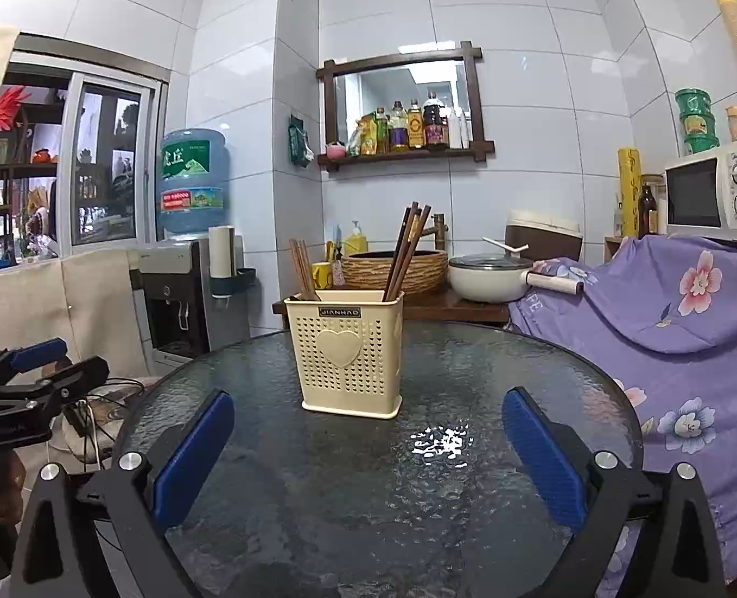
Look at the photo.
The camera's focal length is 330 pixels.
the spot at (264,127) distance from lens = 1.10 meters
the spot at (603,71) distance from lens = 0.97 meters
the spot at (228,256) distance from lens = 1.02 meters
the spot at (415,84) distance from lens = 1.28 meters
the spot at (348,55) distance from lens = 1.32 meters
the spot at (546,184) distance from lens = 1.21 meters
